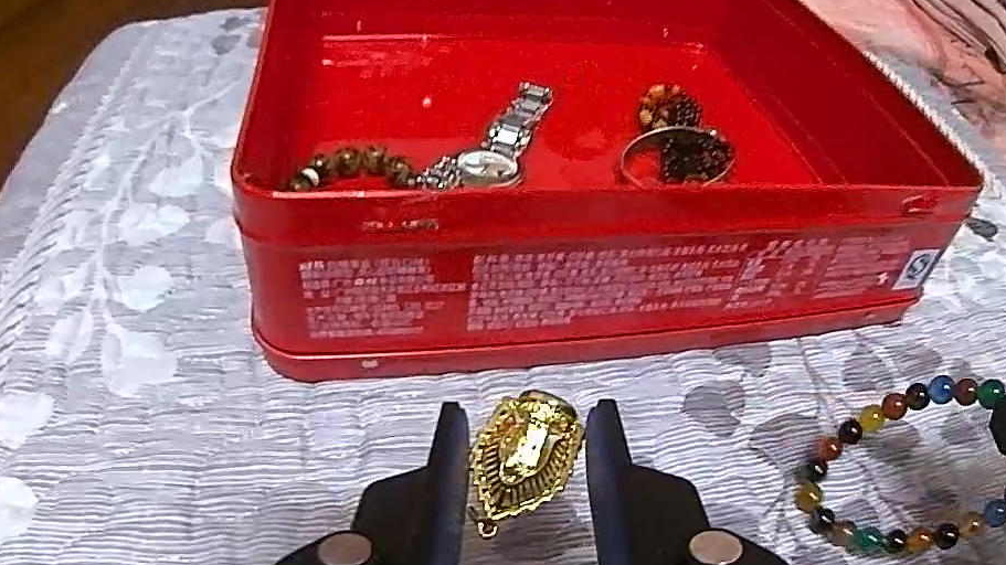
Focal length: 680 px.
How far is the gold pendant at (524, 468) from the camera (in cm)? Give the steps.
Real span ≈ 2.0 cm
Endpoints: (491, 416), (546, 501)
Span in pixels = √((546 - 491)² + (501 - 416)²) = 101 px
Distance = focal length × real span / span in pixels = 680 × 2.0 / 101 = 13.5 cm
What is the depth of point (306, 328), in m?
0.17
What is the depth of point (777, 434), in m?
0.20
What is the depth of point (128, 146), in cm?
25.6
